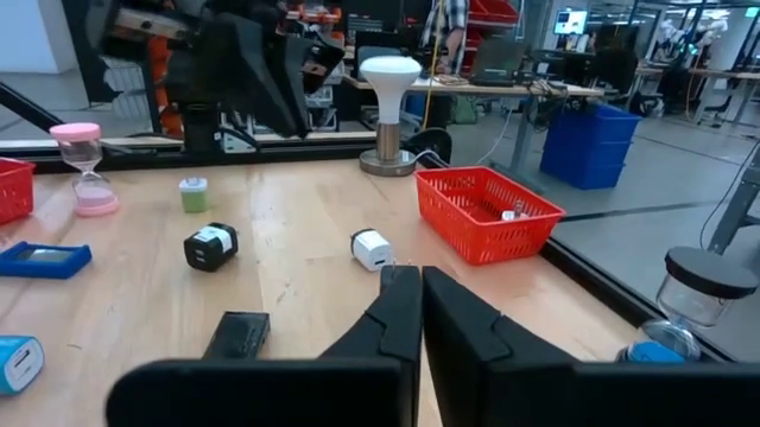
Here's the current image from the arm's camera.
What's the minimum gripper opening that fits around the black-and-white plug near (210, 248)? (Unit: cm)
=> 5.3 cm
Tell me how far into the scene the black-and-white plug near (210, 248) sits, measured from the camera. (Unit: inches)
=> 13.9 in
